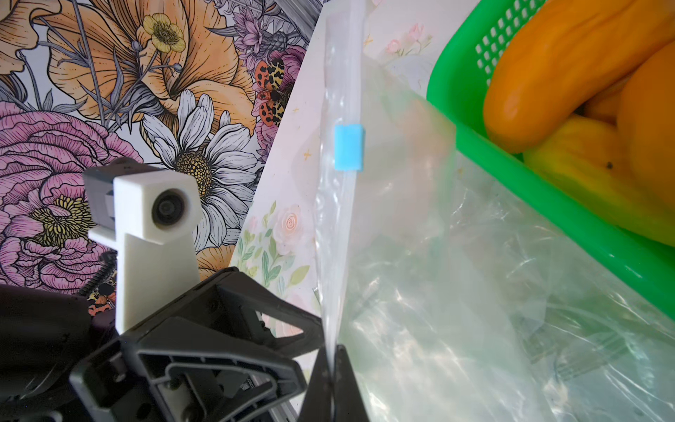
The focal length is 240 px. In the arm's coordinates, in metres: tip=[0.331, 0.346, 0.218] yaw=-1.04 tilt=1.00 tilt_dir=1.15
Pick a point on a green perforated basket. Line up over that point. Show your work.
Green perforated basket: pixel (497, 13)
Spot straight below the gripper: (465, 322)
Gap right in the image ≈ 0.076 m
Gap up in the image ≈ 0.237 m
Image right, in the arm's axes = (cos(yaw), sin(yaw)) = (cos(-1.04), sin(-1.04)) = (0.506, -0.862)
Image up, in the arm's axes = (-sin(yaw), cos(yaw)) = (0.862, 0.506)
Move = gap right × image right + gap up × image up = 0.076 × (0.506, -0.862) + 0.237 × (0.862, 0.506) = (0.243, 0.054) m
New position = tip + move = (0.331, 0.346) + (0.243, 0.054) = (0.574, 0.400) m
Length of the move = √(0.243² + 0.054²) = 0.249 m
Already lined up (within 0.02 m)? 0.249 ≥ 0.02, so no
